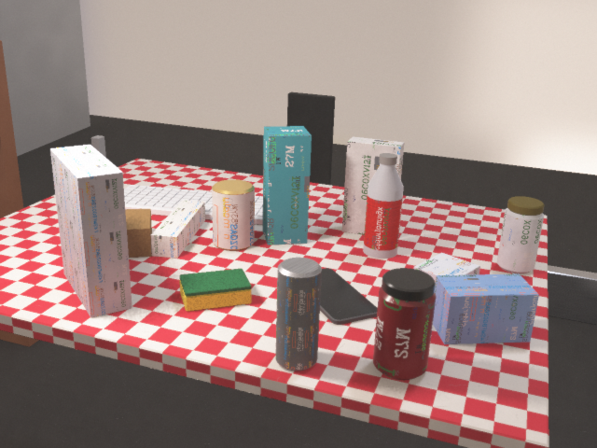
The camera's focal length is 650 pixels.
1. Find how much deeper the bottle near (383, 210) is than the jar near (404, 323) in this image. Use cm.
33.7 cm
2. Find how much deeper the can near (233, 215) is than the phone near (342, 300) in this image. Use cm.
14.5 cm
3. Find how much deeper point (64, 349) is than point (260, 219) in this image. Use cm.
126.4 cm
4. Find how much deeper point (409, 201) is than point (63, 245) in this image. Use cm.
42.5 cm
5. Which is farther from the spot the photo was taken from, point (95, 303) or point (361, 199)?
point (361, 199)
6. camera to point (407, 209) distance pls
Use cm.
136.2 cm
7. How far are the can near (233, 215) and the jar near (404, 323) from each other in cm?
44.1 cm
